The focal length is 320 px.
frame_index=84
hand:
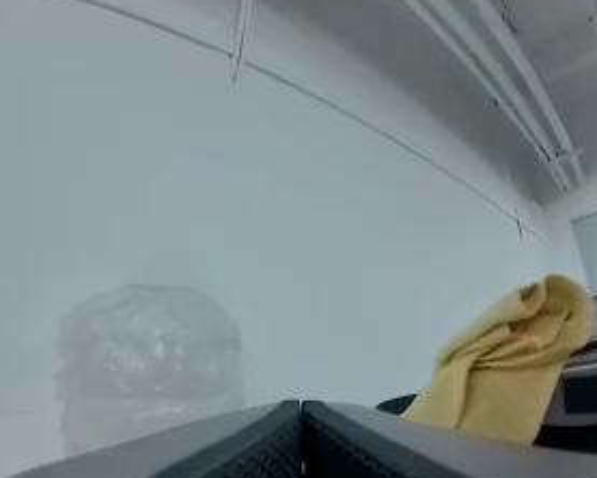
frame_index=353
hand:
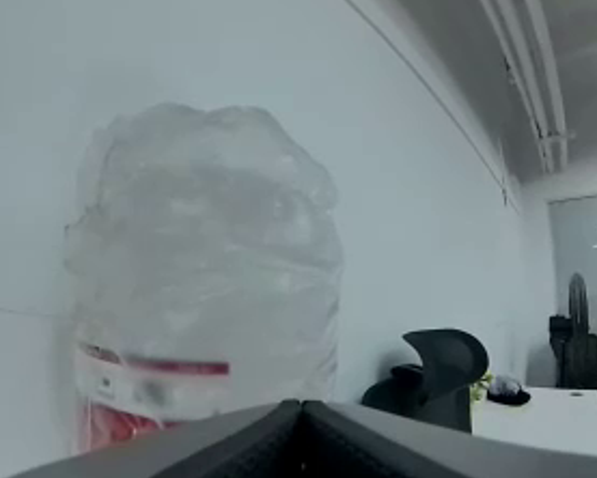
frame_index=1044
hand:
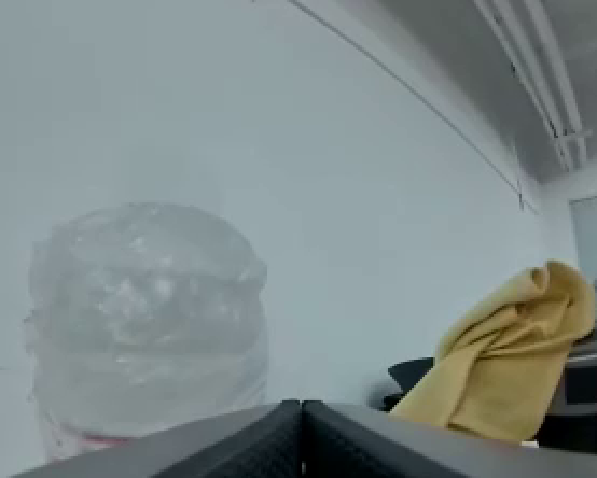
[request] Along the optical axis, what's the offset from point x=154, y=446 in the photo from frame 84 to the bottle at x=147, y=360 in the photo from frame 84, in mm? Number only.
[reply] 248
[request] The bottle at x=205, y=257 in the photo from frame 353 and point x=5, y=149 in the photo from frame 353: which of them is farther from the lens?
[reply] point x=5, y=149 in the photo from frame 353
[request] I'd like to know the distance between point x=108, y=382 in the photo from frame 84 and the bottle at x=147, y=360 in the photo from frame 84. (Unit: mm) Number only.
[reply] 49
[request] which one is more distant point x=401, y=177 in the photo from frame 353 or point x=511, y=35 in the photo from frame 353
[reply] point x=511, y=35 in the photo from frame 353
